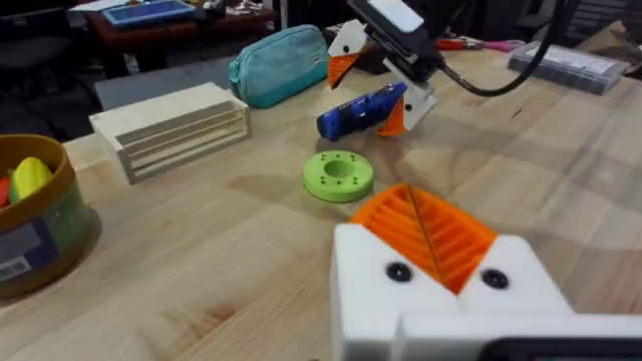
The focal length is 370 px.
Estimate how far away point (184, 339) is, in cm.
30.1
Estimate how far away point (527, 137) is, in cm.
57.0
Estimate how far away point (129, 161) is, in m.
0.447
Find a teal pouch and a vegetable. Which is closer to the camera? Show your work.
Teal pouch: pixel (279, 65), depth ≈ 63.6 cm
Vegetable: pixel (32, 173), depth ≈ 33.9 cm
Depths: 33.9 < 63.6
Closer to the camera: vegetable
